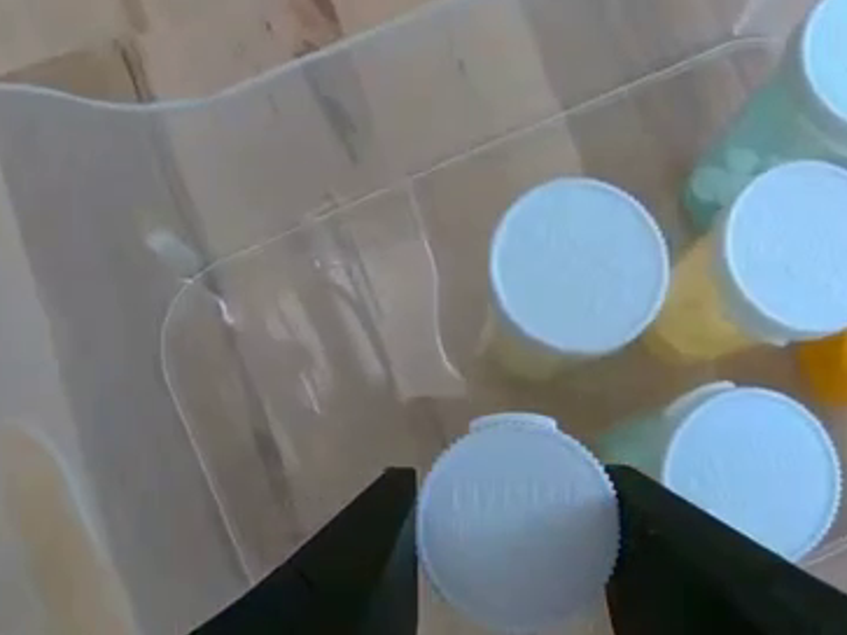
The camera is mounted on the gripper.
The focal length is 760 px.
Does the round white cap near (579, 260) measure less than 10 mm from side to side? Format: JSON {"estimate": false}
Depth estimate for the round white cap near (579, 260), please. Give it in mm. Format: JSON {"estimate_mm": 108}
